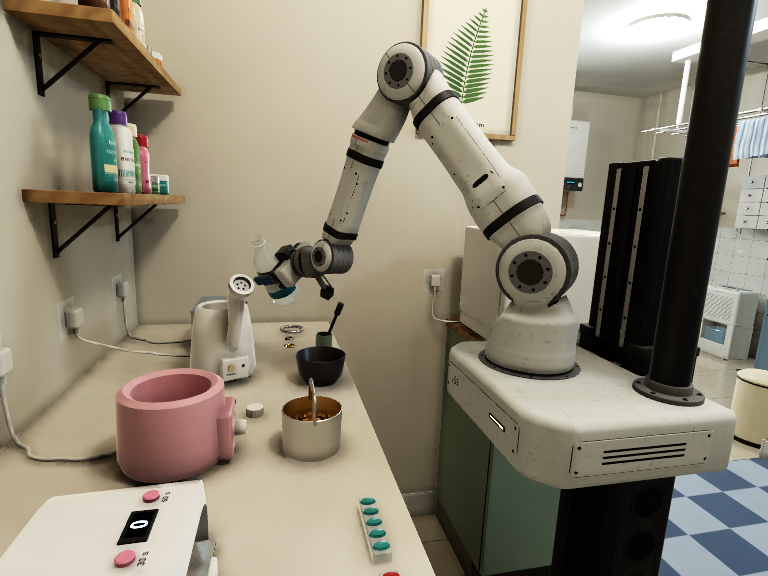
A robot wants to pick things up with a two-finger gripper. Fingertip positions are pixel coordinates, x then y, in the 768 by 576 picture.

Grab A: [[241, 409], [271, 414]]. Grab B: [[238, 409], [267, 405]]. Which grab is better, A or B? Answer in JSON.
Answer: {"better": "A", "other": "misses"}

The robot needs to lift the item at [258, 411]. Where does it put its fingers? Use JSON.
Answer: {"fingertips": [[233, 417], [273, 409]]}

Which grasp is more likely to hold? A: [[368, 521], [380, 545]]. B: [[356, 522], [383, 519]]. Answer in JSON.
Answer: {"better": "B", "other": "too_narrow"}

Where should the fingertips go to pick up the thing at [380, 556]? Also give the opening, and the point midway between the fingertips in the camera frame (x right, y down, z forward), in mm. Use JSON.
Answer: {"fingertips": [[355, 533], [390, 528]], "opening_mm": 44, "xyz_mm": [-13, 299, 556]}

